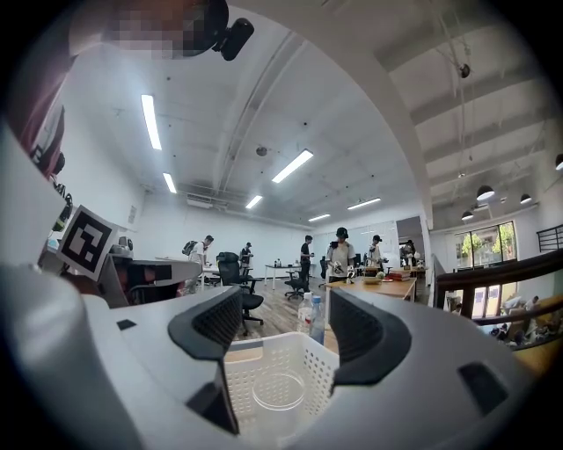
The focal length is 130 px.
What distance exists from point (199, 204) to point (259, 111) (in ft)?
13.502

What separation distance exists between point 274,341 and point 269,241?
19.893 ft

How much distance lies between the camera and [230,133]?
7.476ft

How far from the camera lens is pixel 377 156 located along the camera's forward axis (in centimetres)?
303.6

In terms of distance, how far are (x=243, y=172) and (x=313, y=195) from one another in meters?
3.038

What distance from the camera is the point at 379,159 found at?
312.1 cm

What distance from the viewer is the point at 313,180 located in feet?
14.797

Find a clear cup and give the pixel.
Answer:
[280,392]

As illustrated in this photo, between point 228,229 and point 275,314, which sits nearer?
point 275,314

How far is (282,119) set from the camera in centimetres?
228.7

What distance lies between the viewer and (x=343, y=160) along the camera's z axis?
3407 millimetres

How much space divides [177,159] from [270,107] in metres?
2.928

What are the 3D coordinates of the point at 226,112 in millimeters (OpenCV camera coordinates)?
(-1069, -2016, 1885)

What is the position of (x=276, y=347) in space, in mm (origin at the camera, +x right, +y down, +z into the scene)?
(-19, 259, 218)

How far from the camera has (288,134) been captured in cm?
265.1

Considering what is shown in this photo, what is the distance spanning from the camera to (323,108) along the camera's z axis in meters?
1.995

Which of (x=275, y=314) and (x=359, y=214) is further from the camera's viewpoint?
(x=359, y=214)

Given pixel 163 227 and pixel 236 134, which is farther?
pixel 163 227
